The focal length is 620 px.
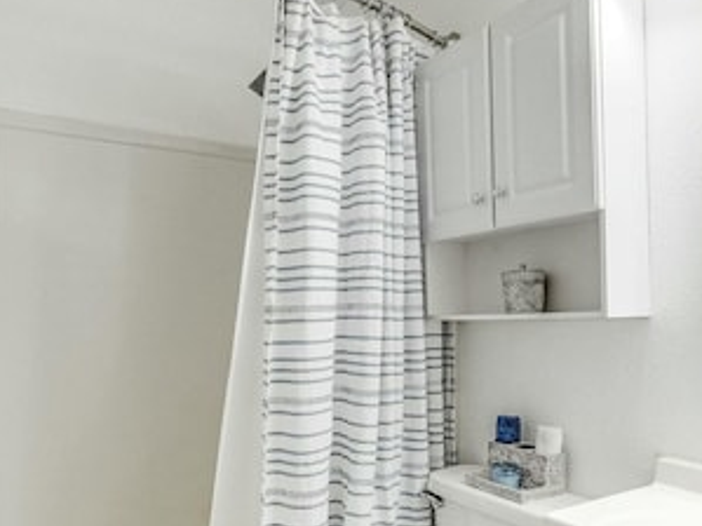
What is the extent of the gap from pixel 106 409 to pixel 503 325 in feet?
4.26

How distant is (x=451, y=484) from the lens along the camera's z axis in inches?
59.2

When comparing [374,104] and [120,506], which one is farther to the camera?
[120,506]

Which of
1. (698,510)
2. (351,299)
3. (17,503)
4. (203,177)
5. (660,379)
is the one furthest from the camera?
(203,177)

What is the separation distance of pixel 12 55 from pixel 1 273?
68cm

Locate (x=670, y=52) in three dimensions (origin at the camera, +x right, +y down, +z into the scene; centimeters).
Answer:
(67, -44, 131)

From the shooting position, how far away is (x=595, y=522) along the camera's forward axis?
1.02 metres

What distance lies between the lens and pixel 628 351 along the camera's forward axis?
134cm

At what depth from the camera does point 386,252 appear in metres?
1.61

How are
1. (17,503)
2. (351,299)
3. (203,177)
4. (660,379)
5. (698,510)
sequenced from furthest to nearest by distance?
(203,177)
(17,503)
(351,299)
(660,379)
(698,510)

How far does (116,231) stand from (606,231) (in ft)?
5.08

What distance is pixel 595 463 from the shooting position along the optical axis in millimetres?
1392

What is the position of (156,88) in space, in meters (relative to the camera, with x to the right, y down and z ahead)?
(-0.67, -0.60, 2.27)

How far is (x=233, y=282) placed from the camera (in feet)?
7.54

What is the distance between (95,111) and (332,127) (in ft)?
3.27

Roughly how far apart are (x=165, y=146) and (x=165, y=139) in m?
0.02

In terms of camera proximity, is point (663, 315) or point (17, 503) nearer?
point (663, 315)

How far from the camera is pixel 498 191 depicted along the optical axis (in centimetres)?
150

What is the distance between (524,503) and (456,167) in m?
0.85

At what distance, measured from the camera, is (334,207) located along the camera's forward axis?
1.52m

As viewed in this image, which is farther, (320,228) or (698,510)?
(320,228)

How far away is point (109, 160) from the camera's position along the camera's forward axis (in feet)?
6.95

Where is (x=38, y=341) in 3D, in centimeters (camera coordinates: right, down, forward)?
(-96, 25, 197)
